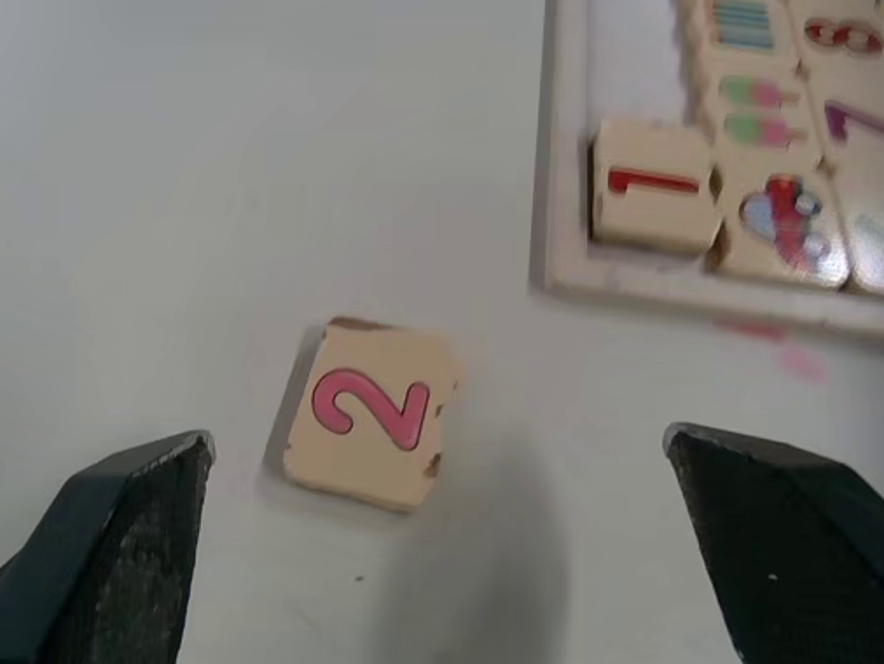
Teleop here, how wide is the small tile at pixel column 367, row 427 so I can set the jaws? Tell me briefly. About 2.6 cm.
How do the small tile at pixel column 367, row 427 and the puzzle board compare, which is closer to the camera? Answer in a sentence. That would be the small tile.
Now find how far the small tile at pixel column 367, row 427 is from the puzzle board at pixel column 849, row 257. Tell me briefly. Estimated: 11.6 cm.
